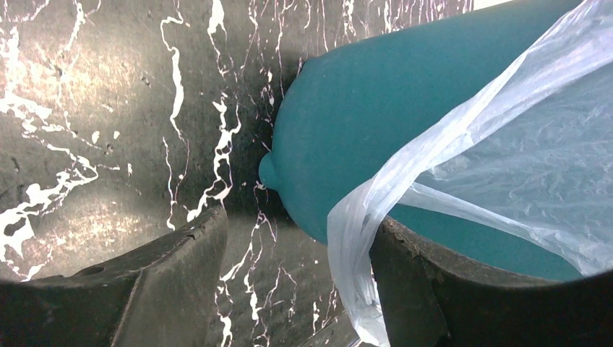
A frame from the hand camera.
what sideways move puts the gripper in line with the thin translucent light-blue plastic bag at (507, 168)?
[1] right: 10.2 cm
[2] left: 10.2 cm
[1] right: 10.2 cm
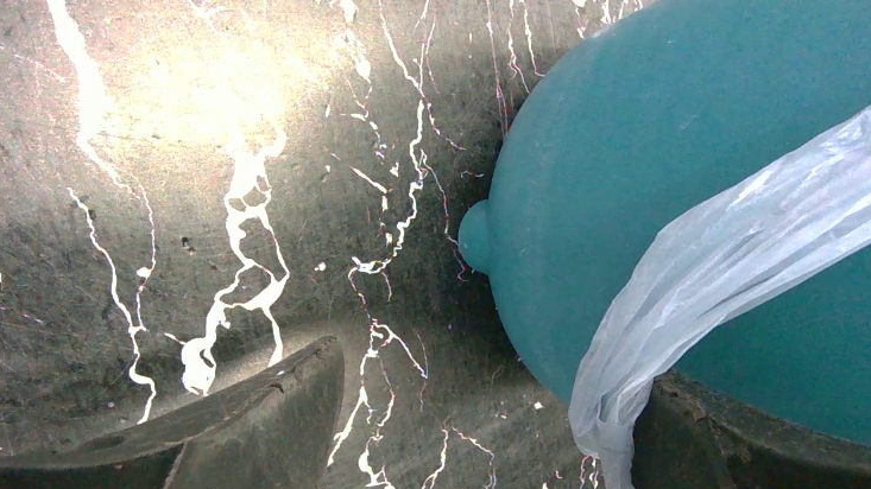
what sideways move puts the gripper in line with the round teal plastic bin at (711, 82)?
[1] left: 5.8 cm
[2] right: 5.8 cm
[2] right: 5.8 cm
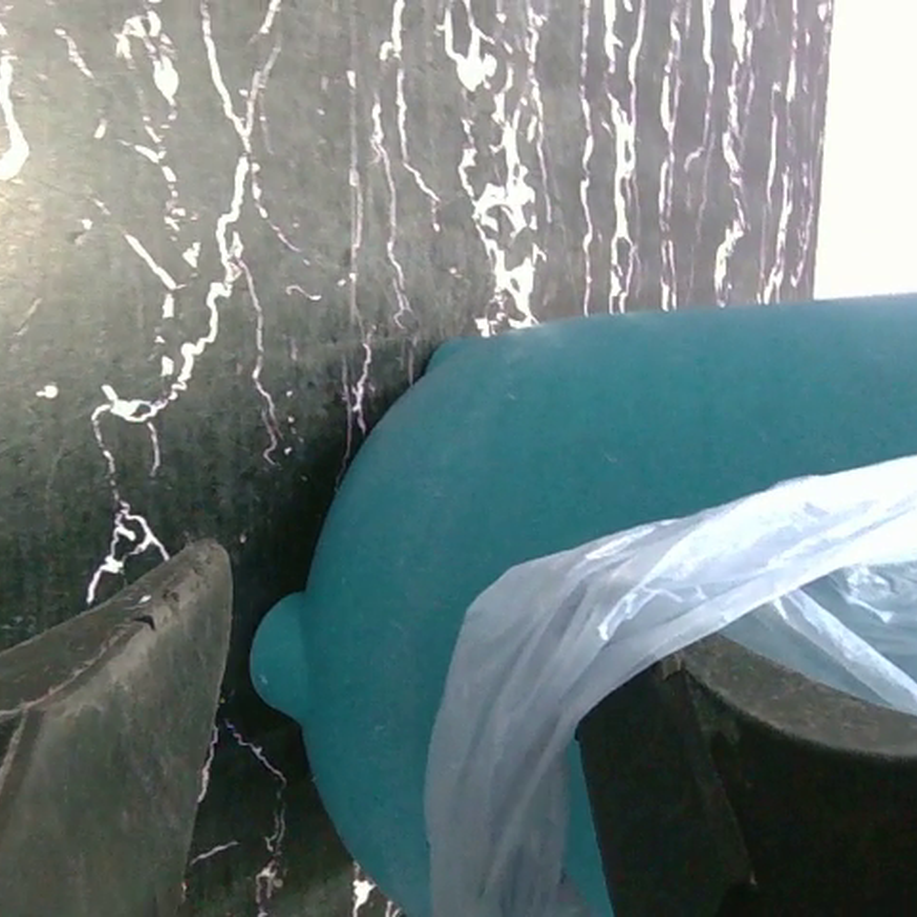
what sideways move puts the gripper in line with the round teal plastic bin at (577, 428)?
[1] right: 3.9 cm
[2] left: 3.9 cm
[1] right: 3.9 cm
